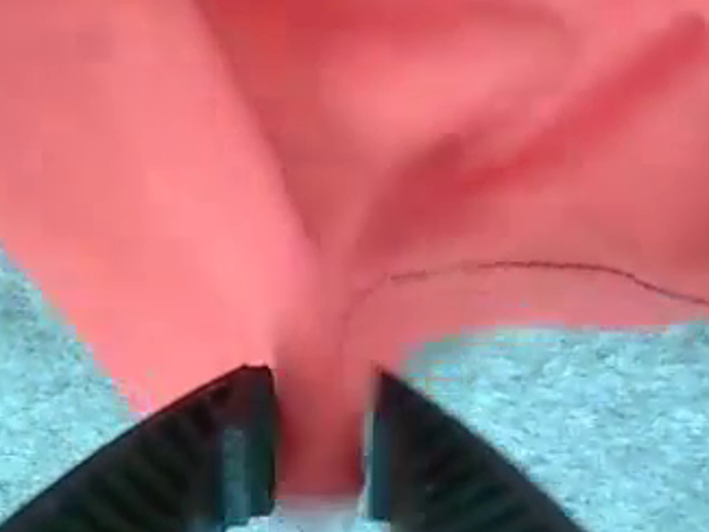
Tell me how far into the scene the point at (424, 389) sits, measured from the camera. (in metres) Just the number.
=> 0.181
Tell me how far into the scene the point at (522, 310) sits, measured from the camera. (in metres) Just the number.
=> 0.157
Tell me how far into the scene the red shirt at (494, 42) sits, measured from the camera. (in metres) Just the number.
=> 0.131
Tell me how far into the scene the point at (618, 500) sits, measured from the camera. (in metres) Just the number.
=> 0.194
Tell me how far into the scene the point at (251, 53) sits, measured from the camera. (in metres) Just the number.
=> 0.136
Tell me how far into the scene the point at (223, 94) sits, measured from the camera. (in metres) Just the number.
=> 0.134
